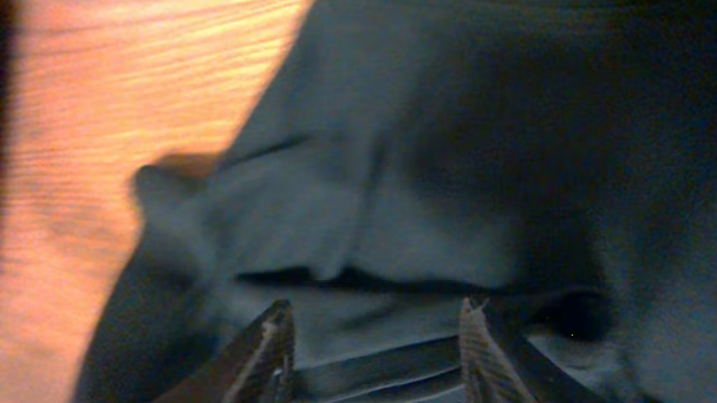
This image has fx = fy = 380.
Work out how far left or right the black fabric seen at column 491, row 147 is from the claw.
4.6 cm right, approximately.
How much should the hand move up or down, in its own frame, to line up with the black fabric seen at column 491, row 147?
It's 2.4 cm up.
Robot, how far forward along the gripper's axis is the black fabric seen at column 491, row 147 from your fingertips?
I'd say 7.2 cm.
